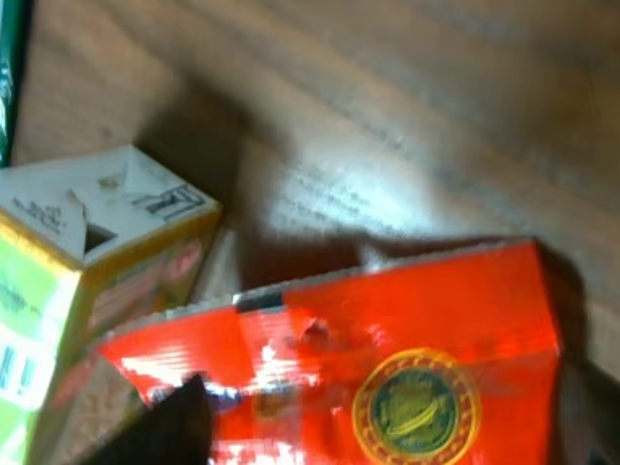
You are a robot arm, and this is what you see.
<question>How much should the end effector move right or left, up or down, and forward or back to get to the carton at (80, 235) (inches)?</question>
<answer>Left by 2.6 inches; up by 0.7 inches; forward by 1.3 inches.</answer>
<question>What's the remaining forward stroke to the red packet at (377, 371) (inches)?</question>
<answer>Approximately 0.9 inches.</answer>
